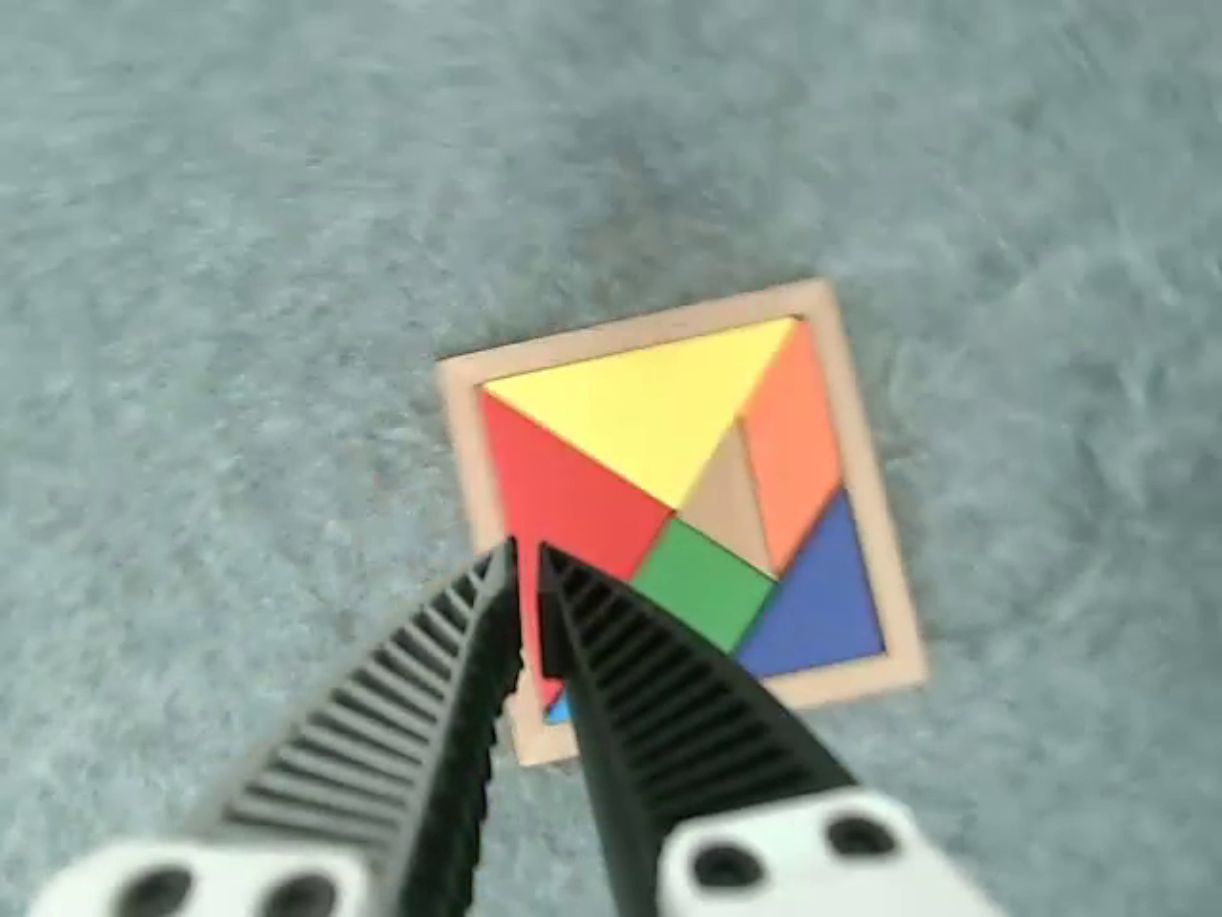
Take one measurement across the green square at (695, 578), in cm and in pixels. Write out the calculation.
Actual size ≈ 3.4 cm
Endpoints: (655, 550), (754, 619)
Size in pixels = √((754 - 655)² + (619 - 550)²) = 121 px
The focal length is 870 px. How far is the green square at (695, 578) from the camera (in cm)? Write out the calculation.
Depth = focal length · actual size / size in pixels = 870 · 3.4 / 121 = 24.4 cm
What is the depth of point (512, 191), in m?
0.253
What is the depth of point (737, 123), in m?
0.255
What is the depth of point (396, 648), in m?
0.099
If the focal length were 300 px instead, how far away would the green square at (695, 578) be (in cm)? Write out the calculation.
Depth = focal length · actual size / size in pixels = 300 · 3.4 / 121 = 8.4 cm
